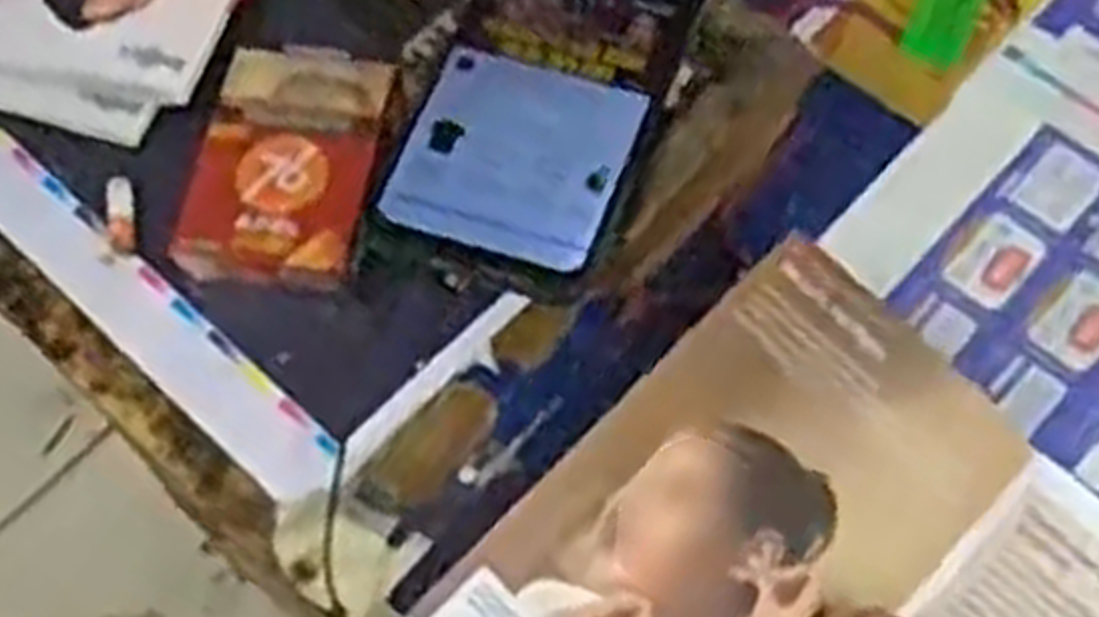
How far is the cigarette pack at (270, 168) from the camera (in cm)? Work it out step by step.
Edge pixels: (318, 49), (253, 282)
True size ≈ 8.3 cm
Apparent size = √((318 − 253)² + (282 − 49)²) = 242 px
Focal length ≈ 1610 px
Depth = focal length × true size / apparent size = 1610 × 8.3 / 242 = 55.2 cm
